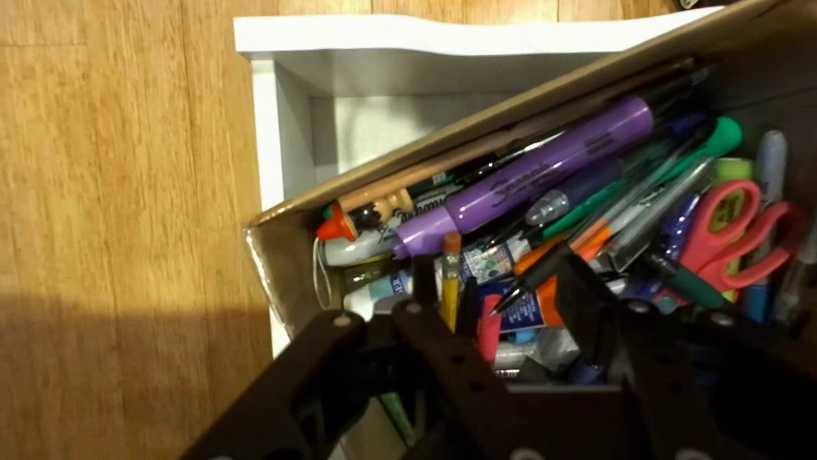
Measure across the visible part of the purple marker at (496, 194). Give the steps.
True span ≈ 12.0 cm
Edge pixels: (394, 251), (649, 110)
Apparent span = √((649 - 394)² + (251 - 110)²) = 291 px
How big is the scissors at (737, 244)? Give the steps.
True span ≈ 4.4 cm
Edge pixels: (714, 287), (759, 207)
Apparent span = √((759 - 714)² + (287 - 207)²) = 92 px
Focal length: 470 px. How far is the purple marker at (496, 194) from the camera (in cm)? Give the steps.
Distance = focal length · true span / apparent span = 470 · 12.0 / 291 = 19.4 cm
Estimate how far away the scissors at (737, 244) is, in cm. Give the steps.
Distance = focal length · true span / apparent span = 470 · 4.4 / 92 = 22.5 cm
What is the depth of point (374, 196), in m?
0.197
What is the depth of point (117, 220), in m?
0.702
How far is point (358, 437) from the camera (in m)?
0.192
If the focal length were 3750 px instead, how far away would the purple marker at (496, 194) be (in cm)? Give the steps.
Distance = focal length · true span / apparent span = 3750 · 12.0 / 291 = 154.6 cm
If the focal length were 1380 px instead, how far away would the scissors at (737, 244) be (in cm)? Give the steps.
Distance = focal length · true span / apparent span = 1380 · 4.4 / 92 = 66.0 cm
